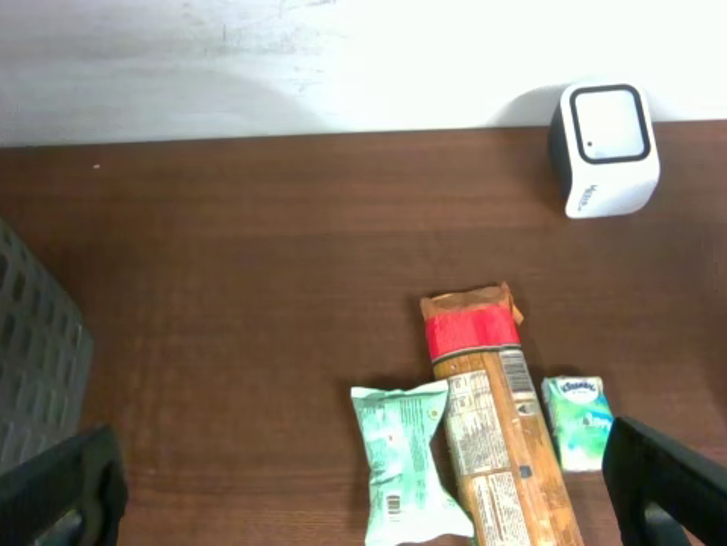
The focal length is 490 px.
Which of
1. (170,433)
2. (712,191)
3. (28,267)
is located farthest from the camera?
(712,191)

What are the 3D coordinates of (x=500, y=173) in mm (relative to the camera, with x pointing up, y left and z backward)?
(117, -162, -580)

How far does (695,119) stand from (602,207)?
8.28 inches

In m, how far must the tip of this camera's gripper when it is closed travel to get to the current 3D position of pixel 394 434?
0.328

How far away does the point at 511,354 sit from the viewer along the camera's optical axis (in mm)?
437

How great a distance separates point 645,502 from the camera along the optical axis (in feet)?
0.258

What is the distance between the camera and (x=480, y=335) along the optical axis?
1.461ft

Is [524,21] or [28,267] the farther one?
[524,21]

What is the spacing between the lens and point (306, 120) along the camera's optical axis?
0.615m

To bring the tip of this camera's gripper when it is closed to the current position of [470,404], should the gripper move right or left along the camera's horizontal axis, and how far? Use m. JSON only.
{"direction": "right", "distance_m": 0.091}

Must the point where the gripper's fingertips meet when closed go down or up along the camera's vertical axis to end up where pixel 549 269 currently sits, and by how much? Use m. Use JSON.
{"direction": "up", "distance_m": 0.038}

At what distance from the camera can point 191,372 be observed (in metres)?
0.483

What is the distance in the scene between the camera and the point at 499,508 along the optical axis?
379 mm

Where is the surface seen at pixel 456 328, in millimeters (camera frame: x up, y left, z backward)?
(-51, -86, -453)

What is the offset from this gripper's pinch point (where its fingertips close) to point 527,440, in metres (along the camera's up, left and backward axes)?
(-0.103, -0.135, -0.304)

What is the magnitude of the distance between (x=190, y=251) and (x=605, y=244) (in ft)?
1.493

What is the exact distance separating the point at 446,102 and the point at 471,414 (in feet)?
1.198

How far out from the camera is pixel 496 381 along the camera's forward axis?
424mm

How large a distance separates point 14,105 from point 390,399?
0.576m

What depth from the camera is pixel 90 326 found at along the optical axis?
51.4 centimetres

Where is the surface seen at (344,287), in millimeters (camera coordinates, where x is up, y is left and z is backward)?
(-15, 20, -519)

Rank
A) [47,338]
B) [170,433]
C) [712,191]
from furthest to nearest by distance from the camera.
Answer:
[712,191], [170,433], [47,338]

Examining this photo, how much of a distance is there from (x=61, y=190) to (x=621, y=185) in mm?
649

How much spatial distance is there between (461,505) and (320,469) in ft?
0.405

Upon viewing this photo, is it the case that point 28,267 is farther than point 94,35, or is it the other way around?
point 94,35

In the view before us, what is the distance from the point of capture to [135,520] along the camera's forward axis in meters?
0.419

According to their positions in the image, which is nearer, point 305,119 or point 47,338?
point 47,338
